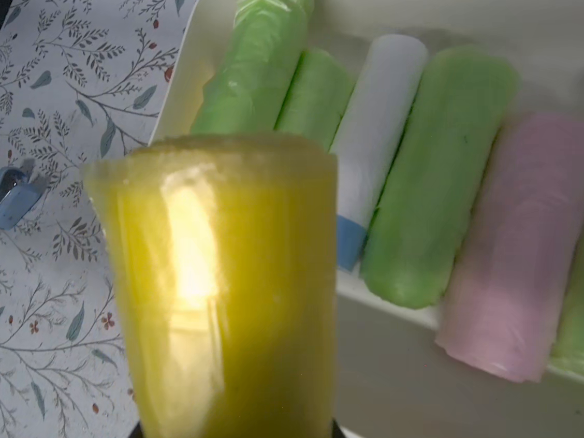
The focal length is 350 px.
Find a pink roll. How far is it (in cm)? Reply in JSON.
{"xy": [504, 297], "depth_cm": 18.1}
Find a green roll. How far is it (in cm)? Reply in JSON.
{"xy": [469, 84], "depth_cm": 19.6}
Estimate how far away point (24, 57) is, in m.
0.419
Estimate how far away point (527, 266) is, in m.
0.179
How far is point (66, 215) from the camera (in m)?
0.352
